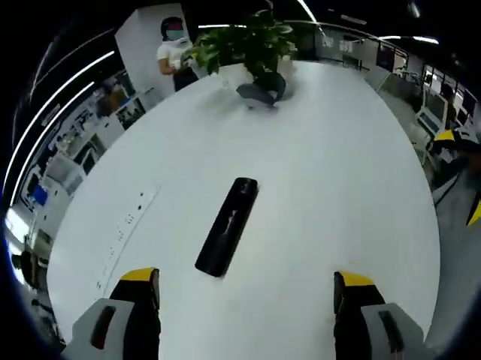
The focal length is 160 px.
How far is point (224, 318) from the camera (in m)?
0.148
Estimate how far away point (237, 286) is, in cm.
17.1
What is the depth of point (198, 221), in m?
0.234
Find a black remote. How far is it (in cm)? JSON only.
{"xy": [219, 247], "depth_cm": 19.4}
